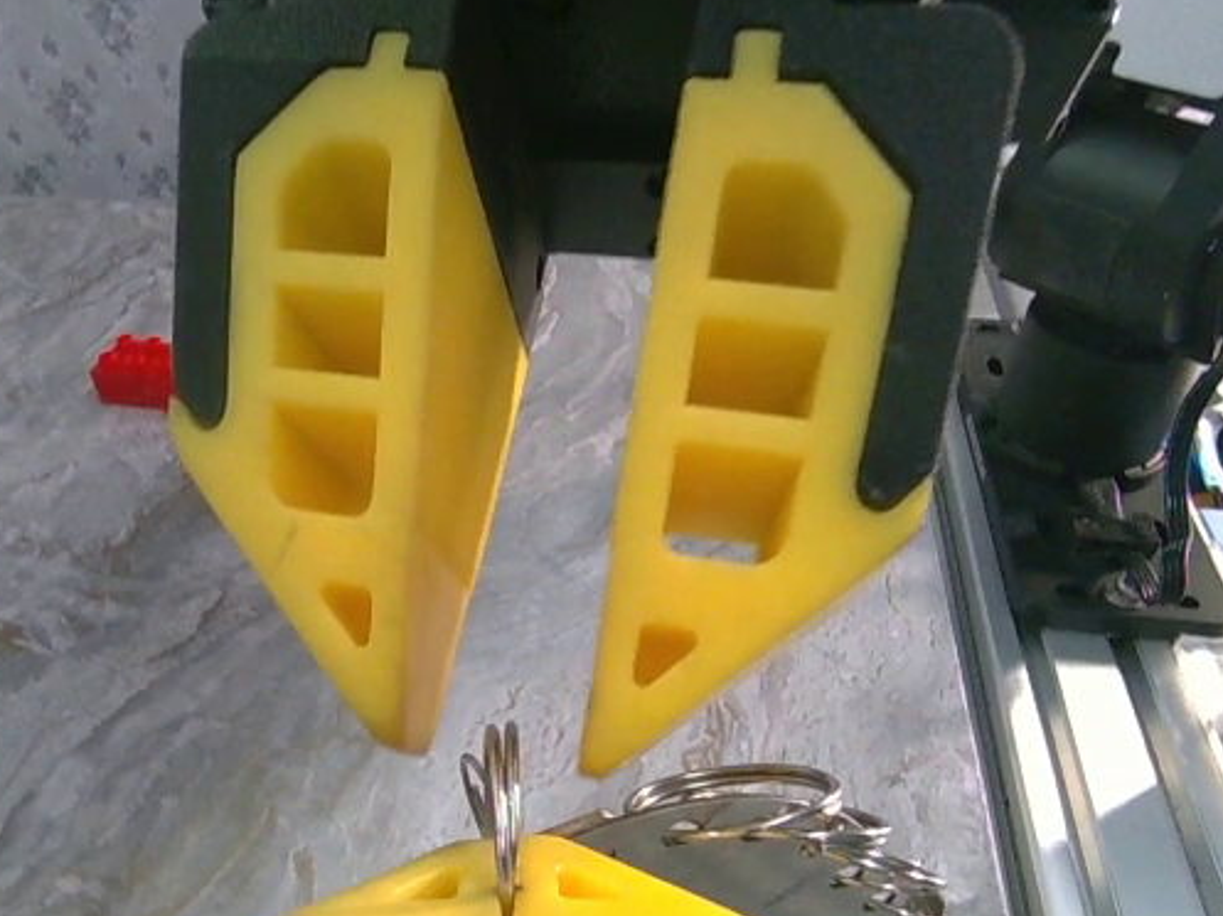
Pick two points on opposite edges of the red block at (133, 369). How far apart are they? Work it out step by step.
True span ≈ 3.5 cm
Edge pixels: (129, 407), (138, 337)
Span in the image = √((138 − 129)² + (407 − 337)²) = 71 px
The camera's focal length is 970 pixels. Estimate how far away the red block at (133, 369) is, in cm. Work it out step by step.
Distance = focal length × true span ÷ span in the image = 970 × 3.5 ÷ 71 = 47.8 cm
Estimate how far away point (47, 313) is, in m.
0.557
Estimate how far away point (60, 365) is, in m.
0.513
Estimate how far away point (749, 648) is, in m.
0.084
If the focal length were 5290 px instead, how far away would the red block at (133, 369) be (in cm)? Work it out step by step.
Distance = focal length × true span ÷ span in the image = 5290 × 3.5 ÷ 71 = 260.8 cm
